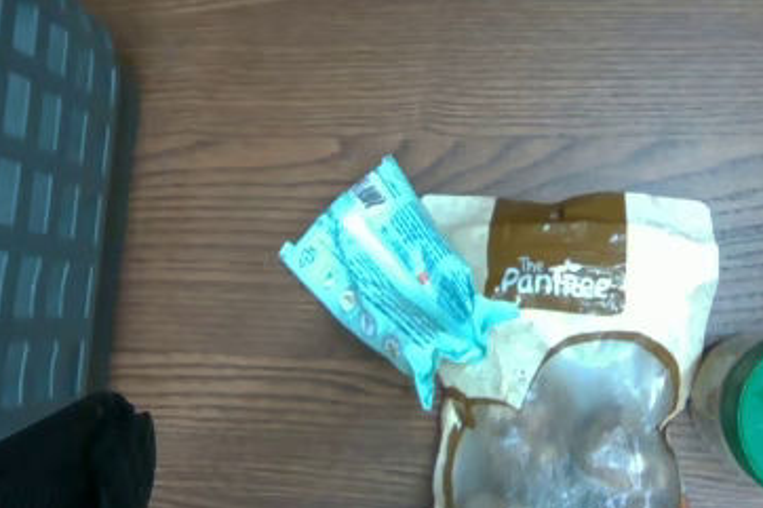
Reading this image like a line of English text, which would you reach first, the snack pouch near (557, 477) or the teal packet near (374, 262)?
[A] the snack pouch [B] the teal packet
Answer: B
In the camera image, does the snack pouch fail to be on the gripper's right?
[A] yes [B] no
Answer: B
